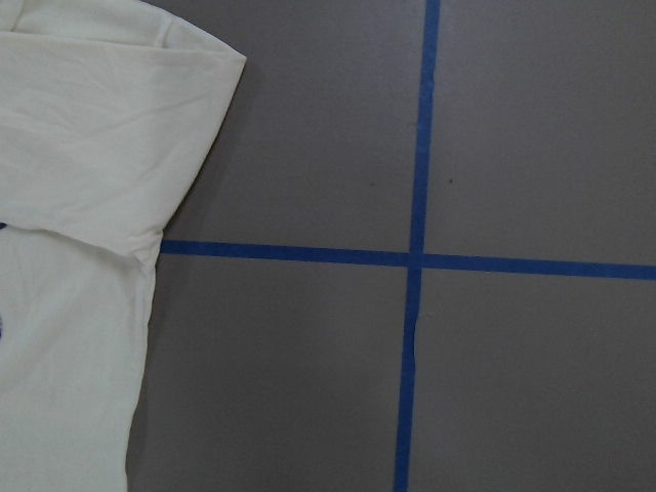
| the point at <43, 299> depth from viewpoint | 13.1 in |
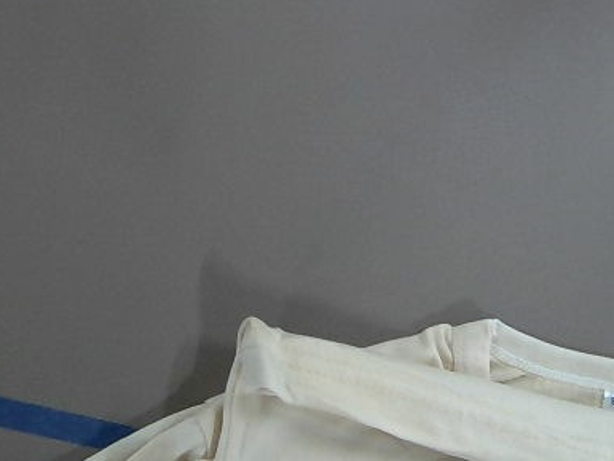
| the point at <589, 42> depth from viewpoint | 14.2 in |
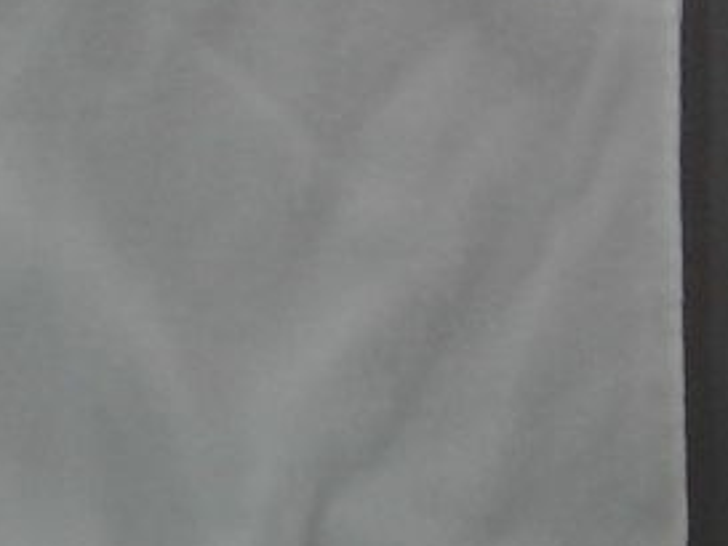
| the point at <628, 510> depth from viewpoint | 6.3 in |
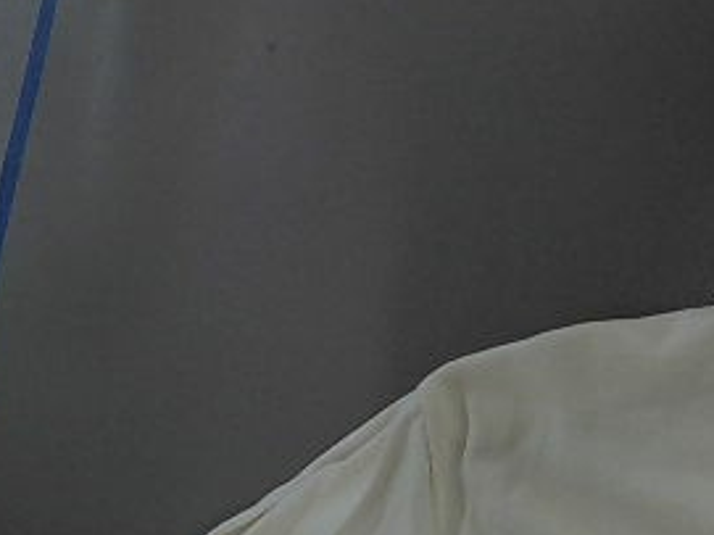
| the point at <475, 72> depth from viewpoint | 17.4 in |
